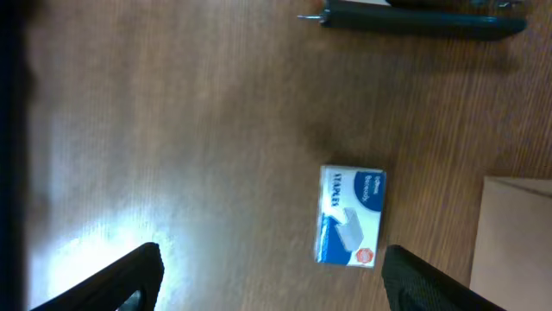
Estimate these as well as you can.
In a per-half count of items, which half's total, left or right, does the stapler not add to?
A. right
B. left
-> B
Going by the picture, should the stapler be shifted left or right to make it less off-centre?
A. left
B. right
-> A
